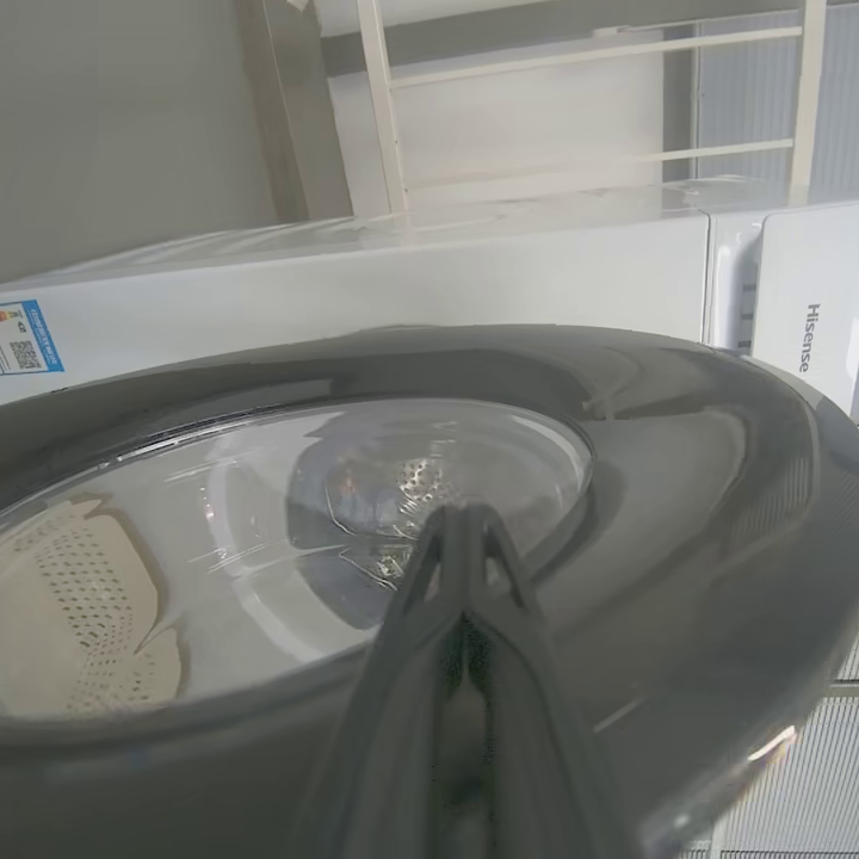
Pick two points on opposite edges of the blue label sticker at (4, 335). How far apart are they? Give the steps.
Actual size ≈ 6.7 cm
Endpoints: (1, 303), (8, 373)
Apparent size = √((8 − 1)² + (373 − 303)²) = 70 px
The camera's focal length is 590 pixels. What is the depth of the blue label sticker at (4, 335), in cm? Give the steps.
Distance = focal length × actual size / apparent size = 590 × 6.7 / 70 = 56.5 cm
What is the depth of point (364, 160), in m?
0.991
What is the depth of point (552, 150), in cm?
97.6
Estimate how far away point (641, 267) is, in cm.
38.4
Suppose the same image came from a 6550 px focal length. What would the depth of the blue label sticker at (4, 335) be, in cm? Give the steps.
Distance = focal length × actual size / apparent size = 6550 × 6.7 / 70 = 626.9 cm
